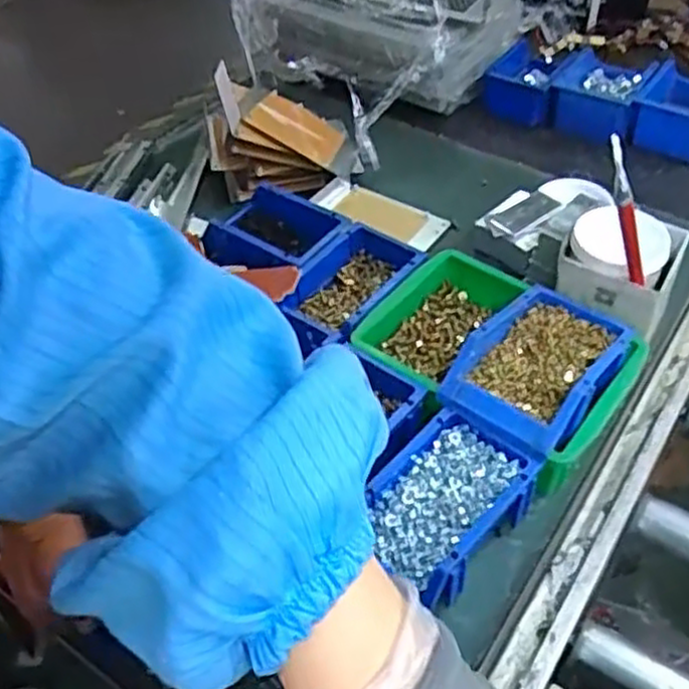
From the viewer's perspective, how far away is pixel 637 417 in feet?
2.522

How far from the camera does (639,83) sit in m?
1.055

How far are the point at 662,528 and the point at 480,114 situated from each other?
65.3cm

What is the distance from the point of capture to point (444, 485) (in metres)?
0.652

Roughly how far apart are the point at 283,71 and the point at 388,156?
0.213m

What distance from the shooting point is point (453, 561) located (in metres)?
0.586

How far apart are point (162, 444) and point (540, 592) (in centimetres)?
52.3

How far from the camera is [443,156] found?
1058mm

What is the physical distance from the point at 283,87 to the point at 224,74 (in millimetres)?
179

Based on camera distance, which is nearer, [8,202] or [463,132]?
[8,202]

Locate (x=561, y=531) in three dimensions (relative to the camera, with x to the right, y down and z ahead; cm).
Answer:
(19.4, 16.7, 68.3)

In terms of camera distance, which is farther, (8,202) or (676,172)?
(676,172)

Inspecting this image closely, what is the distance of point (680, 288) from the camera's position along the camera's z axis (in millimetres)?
861

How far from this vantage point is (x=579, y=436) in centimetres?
65.8

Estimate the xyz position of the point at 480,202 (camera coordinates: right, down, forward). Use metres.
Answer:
(0.178, -0.186, 0.996)

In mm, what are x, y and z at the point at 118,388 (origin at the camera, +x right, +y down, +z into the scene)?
(-67, 13, 228)

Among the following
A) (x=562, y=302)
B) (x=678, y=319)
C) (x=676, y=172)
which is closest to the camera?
(x=562, y=302)

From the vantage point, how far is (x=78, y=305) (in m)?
0.231

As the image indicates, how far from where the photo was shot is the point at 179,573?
20.2cm

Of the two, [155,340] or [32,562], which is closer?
[155,340]

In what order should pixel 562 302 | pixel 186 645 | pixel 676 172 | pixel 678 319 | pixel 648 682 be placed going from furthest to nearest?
pixel 676 172 > pixel 678 319 > pixel 562 302 > pixel 648 682 > pixel 186 645

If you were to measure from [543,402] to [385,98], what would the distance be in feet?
1.641

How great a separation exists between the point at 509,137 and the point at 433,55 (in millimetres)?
182
